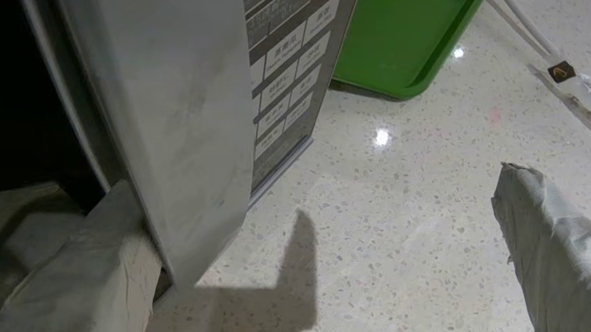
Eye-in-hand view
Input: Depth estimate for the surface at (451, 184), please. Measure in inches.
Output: It's about 13.3 inches away.
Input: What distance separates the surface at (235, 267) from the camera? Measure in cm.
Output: 28.2 centimetres, roughly.
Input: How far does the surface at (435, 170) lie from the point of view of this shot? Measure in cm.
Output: Approximately 34.1 centimetres.
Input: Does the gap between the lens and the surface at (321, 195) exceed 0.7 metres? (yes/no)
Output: no
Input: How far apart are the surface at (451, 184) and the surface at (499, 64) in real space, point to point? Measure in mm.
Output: I'd say 140 millimetres.
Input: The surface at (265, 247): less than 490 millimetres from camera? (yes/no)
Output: yes
